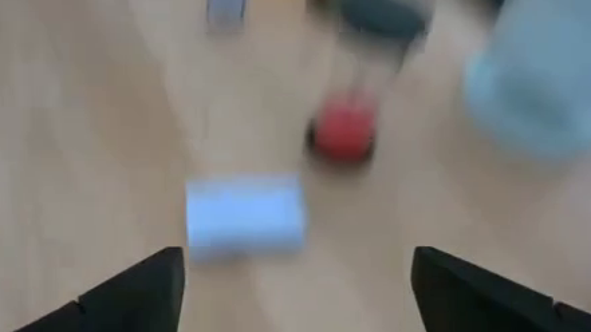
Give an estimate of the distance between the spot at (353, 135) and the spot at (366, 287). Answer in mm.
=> about 87 mm
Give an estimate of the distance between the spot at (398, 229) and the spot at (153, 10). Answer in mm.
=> about 259 mm
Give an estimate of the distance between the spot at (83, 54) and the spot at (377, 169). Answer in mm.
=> about 224 mm
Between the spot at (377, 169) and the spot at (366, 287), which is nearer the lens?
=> the spot at (366, 287)
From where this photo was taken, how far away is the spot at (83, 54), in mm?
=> about 308 mm
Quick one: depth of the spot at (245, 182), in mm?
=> about 261 mm
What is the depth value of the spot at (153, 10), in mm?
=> about 352 mm
